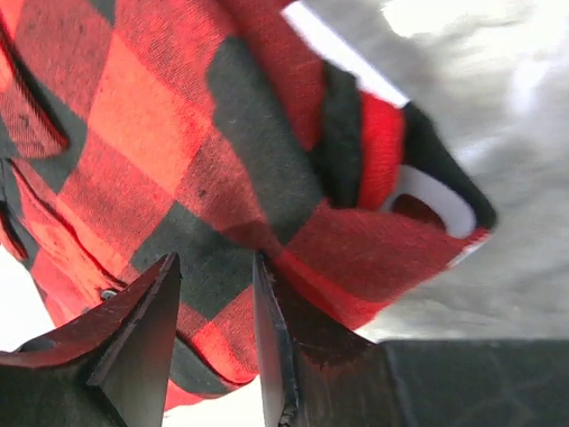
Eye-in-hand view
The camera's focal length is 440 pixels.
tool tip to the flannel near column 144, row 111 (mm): 56
